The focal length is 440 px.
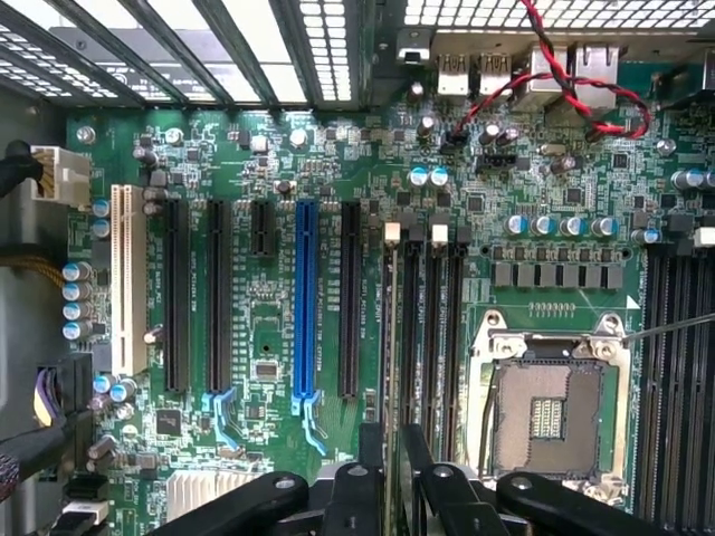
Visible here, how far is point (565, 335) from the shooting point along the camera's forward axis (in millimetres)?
207

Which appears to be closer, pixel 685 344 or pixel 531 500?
pixel 531 500

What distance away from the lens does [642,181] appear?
204mm

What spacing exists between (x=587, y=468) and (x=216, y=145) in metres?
0.234

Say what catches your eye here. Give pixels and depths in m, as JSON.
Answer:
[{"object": "ram", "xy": [388, 335], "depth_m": 0.208}, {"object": "bare CPU socket", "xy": [547, 408], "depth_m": 0.209}]

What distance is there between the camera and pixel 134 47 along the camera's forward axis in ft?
0.480

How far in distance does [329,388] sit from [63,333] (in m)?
0.131

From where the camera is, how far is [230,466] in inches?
8.40

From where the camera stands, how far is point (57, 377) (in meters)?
0.187

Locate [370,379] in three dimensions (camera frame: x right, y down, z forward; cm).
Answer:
(0.7, 5.1, 21.0)

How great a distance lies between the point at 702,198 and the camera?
8.00 inches

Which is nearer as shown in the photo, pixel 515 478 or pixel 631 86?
pixel 515 478

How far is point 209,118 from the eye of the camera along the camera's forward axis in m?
0.205

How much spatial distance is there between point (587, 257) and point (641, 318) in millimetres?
40

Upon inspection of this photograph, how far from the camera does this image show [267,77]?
0.171m

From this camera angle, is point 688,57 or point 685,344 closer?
point 688,57

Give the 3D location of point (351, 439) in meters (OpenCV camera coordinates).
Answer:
(-0.003, 0.080, 0.212)

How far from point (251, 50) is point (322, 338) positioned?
125 millimetres
